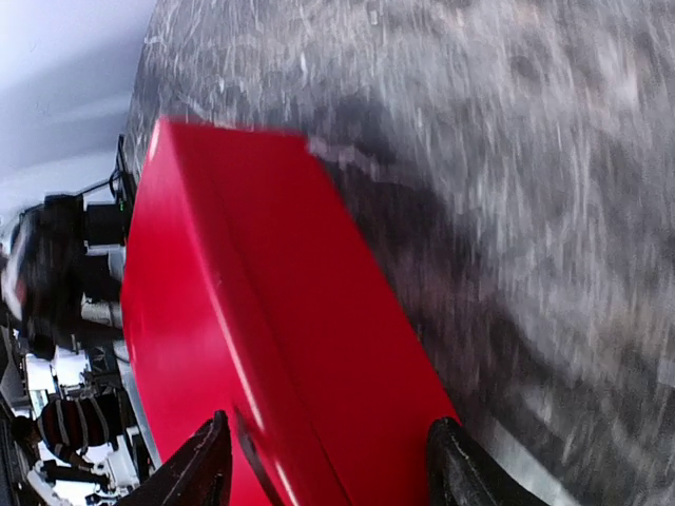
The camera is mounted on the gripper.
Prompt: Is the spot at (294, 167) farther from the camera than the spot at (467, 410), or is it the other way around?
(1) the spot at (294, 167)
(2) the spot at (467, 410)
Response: (1) the spot at (294, 167)

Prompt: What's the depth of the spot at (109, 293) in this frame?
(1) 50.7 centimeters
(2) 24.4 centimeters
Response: (2) 24.4 centimeters

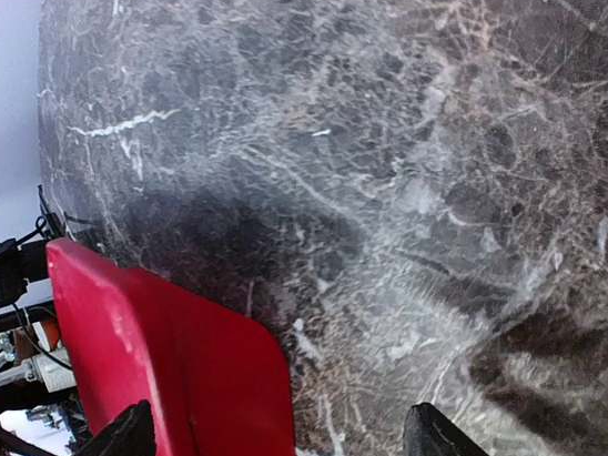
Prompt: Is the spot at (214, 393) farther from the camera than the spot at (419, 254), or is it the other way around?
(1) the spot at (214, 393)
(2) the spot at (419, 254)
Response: (1) the spot at (214, 393)

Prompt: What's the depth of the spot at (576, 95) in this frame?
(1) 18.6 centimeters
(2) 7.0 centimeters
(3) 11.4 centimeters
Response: (2) 7.0 centimeters

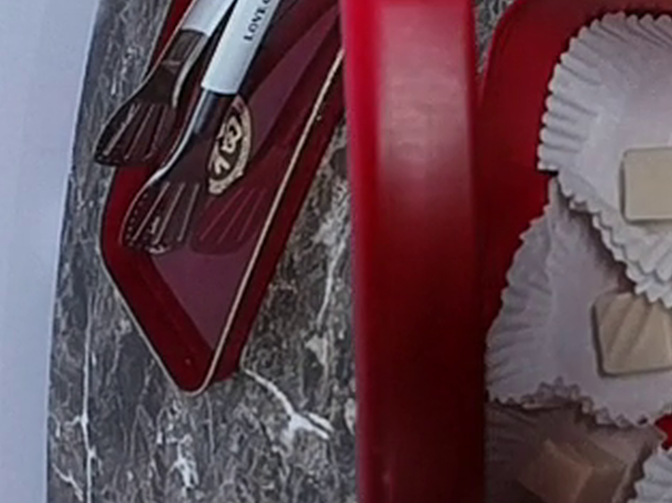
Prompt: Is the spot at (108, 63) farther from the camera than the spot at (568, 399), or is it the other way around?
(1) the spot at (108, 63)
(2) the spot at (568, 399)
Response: (1) the spot at (108, 63)

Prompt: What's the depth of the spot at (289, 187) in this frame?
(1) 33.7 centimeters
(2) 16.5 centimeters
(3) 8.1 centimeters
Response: (1) 33.7 centimeters

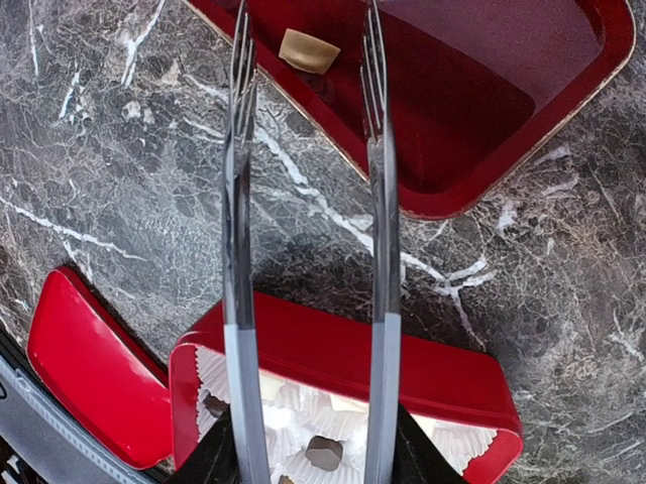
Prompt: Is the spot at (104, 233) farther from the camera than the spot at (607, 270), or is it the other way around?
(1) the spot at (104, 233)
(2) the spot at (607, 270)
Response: (1) the spot at (104, 233)

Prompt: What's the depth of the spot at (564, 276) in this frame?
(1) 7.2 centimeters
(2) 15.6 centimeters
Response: (2) 15.6 centimeters

